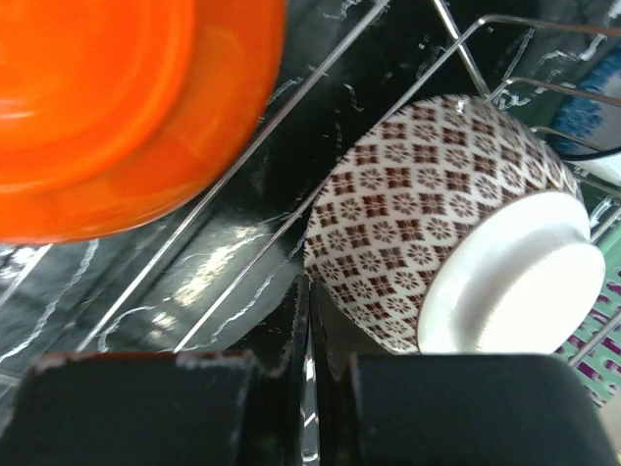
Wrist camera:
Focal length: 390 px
Please determine how far apart the surface at (x=484, y=26) and the surface at (x=521, y=118) are.
A. 5.7 cm
B. 1.4 cm
C. 2.8 cm

A

More than 23 cm between the camera and the surface at (x=507, y=38)?
A. Yes
B. No

B

I want to know how far the surface at (x=484, y=26) is from the camera.
A. 17.1 cm
B. 37.4 cm

A

Say which is nearer to the lens: the surface at (x=284, y=233) or the surface at (x=364, y=205).
A. the surface at (x=364, y=205)
B. the surface at (x=284, y=233)

A

